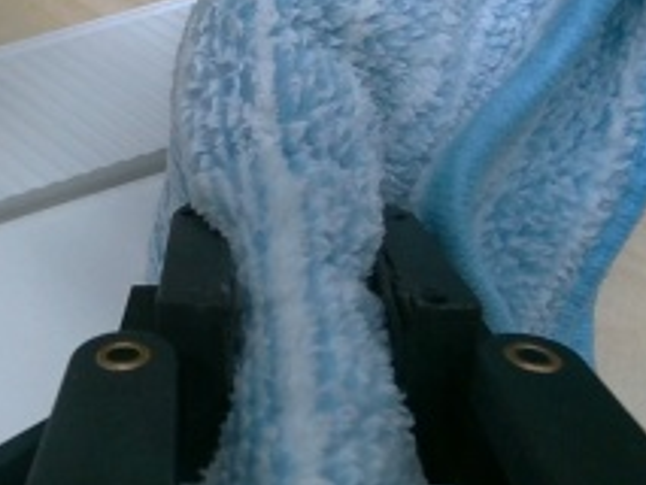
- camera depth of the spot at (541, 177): 10.6 centimeters
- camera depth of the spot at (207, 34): 9.1 centimeters
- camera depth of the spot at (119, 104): 14.0 centimeters
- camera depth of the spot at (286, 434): 7.0 centimeters
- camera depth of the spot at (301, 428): 7.0 centimeters
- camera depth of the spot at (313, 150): 8.5 centimeters
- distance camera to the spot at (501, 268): 11.1 centimeters
